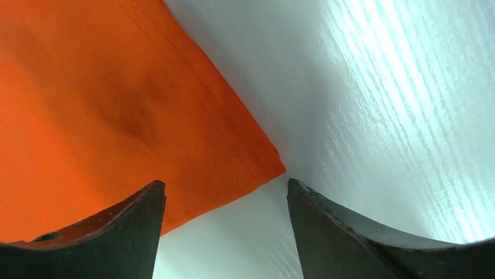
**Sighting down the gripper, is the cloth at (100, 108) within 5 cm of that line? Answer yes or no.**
No.

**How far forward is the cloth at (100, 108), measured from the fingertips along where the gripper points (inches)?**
Still 1.4 in.

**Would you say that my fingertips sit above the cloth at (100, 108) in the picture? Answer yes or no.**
No.

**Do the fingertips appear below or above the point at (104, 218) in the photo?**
In the photo, the fingertips are above the point at (104, 218).

